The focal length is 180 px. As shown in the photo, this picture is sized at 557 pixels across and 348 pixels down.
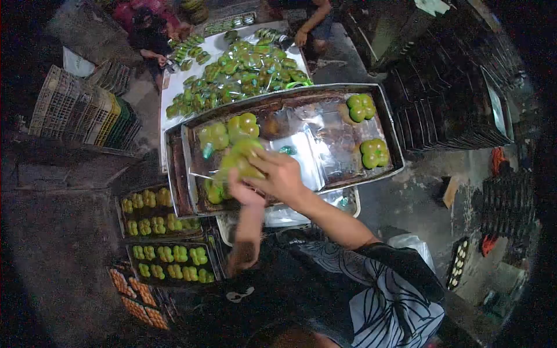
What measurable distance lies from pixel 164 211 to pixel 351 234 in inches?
45.53

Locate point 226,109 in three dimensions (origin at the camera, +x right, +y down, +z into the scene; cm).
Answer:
(-19.1, -27.1, 65.0)

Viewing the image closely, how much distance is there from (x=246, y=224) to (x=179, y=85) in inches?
53.97

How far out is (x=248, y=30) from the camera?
1144mm

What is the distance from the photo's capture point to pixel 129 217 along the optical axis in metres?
1.033

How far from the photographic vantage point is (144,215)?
102.3 cm

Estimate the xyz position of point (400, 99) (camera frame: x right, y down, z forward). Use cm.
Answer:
(108.1, -68.0, 113.7)

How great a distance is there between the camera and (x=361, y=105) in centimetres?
61.1

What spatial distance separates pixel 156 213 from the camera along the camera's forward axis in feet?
3.366

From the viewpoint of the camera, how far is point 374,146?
61.0cm

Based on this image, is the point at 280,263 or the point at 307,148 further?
the point at 307,148

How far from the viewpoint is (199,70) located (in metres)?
1.168

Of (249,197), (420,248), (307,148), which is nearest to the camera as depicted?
(249,197)

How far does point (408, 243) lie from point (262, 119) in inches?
53.56

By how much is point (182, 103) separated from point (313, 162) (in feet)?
3.583

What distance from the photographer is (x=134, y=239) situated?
1008mm

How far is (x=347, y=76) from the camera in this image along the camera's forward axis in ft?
4.800

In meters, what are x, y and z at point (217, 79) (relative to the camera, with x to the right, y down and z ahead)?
(-0.373, -0.641, 0.985)

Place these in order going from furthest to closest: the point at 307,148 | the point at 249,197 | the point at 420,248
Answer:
the point at 420,248
the point at 307,148
the point at 249,197

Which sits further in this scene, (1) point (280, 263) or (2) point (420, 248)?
(2) point (420, 248)

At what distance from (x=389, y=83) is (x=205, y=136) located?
1524mm

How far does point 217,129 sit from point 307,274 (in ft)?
1.930
